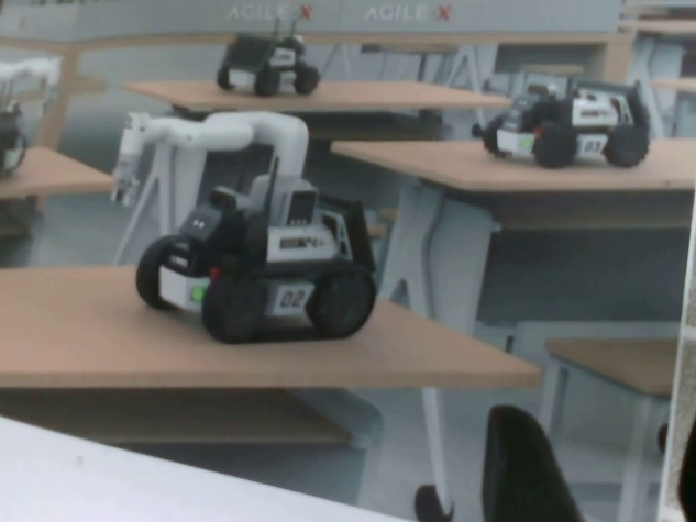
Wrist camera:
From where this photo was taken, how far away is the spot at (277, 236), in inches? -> approx. 7.0 inches
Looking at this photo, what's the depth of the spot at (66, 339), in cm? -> approx. 18.4 centimeters
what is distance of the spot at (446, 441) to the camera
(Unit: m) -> approx. 0.154 meters
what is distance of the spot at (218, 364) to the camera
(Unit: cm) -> approx. 17.0 centimeters
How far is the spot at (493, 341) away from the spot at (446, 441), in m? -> approx. 0.026 meters
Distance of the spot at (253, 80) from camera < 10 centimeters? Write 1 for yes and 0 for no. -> 0
